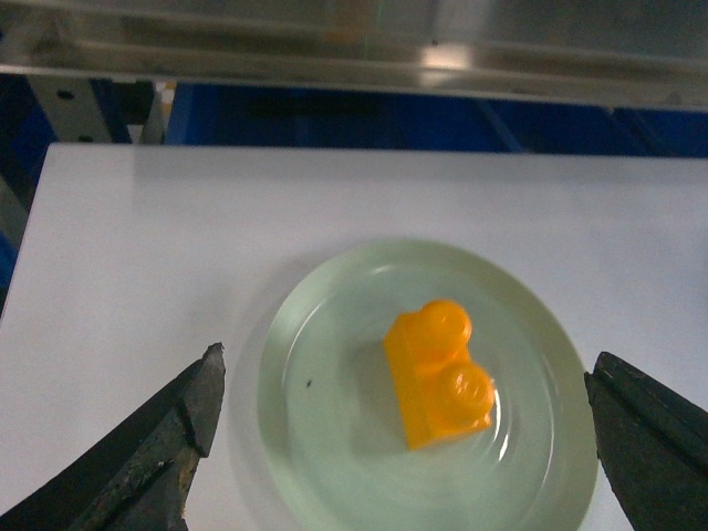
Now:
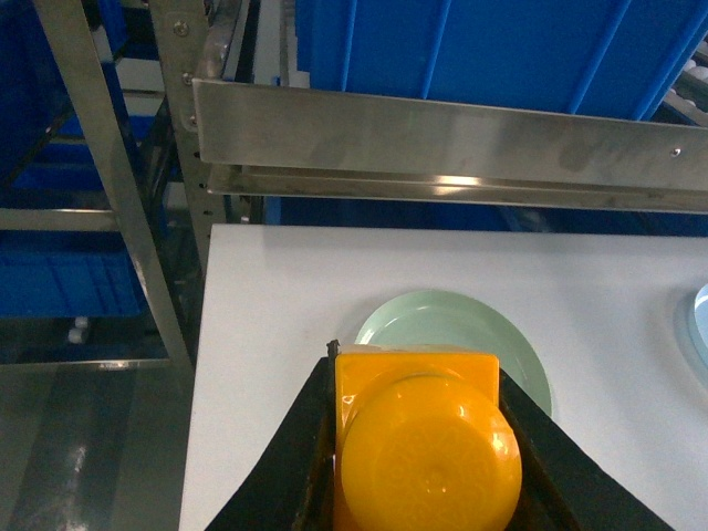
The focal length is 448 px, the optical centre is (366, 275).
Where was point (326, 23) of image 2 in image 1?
out of view
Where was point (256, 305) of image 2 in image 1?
[110, 271]
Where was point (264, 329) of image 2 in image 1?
[120, 310]
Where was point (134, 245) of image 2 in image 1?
out of view
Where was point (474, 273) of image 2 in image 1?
[466, 213]
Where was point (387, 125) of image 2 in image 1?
out of view
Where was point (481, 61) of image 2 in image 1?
out of view
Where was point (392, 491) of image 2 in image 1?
moved
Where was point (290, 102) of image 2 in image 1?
out of view
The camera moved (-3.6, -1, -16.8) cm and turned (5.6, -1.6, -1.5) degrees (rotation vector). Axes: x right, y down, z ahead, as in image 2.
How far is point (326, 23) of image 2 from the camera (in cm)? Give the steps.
In image 1: out of view, so can't triangulate
Depth ≈ 31.8 cm
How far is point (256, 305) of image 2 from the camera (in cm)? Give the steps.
In image 1: (110, 271)
Lens distortion: small
Corrected for the turn = (110, 271) rotated by (-5.6, 1.6, 1.5) degrees = (125, 308)
Disparity in x = 125 - 256 = -131 px
Pixels from centre = 125 - 366 = -241 px
Depth = (focal length × move right - pixels from centre × move ahead) / disparity = (448 × (-3.6) - (-241) × (-16.8)) / (-131) = (-1612.8 - 4048.8) / (-131) = -5661.6 / (-131) = 43.2 cm
